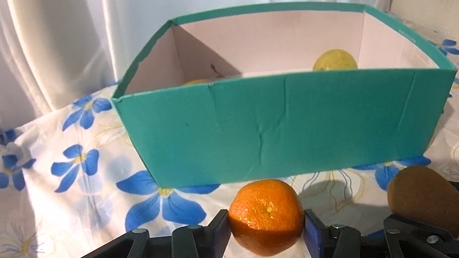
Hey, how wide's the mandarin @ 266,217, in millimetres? Around 38 mm.
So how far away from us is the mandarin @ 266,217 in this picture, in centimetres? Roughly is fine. Around 12 cm.
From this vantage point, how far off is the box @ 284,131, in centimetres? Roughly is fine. Around 19 cm.
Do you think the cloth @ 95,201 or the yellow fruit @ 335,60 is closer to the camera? The cloth.
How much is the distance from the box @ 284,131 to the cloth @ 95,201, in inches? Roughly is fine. Around 8 in.
